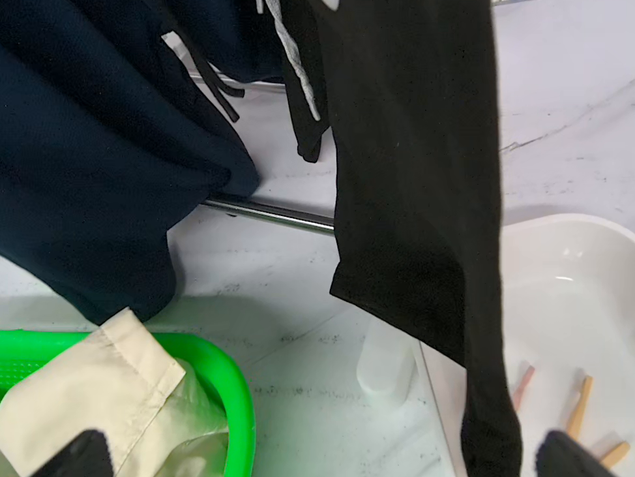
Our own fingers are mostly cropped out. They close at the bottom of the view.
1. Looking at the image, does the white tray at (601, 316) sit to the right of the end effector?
Yep.
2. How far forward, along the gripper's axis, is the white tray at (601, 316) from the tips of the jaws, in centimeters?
About 19.5 centimeters, forward only.
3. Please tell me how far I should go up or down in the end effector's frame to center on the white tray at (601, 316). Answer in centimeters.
The gripper should go 12.2 centimeters down.
